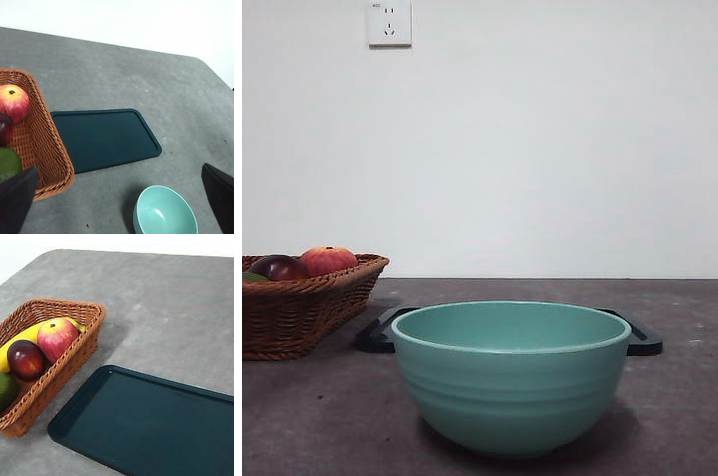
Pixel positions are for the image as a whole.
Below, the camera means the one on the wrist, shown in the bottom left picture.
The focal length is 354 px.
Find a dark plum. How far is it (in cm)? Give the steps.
Location: (26, 359)
Edge pixels: (10, 370), (39, 351)
Size in the image = sqrt((39 - 10)^2 + (370 - 351)^2) = 35 px
Real size: about 5.8 cm
Depth = focal length * real size / size in the image = 354 * 5.8 / 35 = 58.7 cm
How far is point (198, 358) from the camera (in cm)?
55.9
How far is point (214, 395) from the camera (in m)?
0.488
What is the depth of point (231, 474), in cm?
40.4
